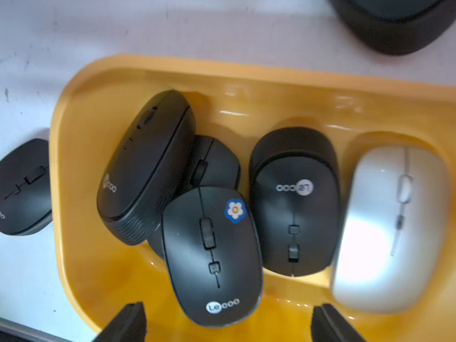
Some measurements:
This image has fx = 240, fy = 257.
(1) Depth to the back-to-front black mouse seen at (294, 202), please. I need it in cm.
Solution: 14.8 centimeters
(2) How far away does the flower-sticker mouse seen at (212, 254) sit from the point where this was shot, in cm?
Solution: 14.4 centimeters
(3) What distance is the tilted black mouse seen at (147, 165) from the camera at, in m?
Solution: 0.141 meters
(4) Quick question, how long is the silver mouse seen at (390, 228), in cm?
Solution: 10.8 centimeters
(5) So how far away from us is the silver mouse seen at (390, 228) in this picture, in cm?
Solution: 14.5 centimeters
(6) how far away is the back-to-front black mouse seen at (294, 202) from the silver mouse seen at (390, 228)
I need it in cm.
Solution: 6.0 centimeters
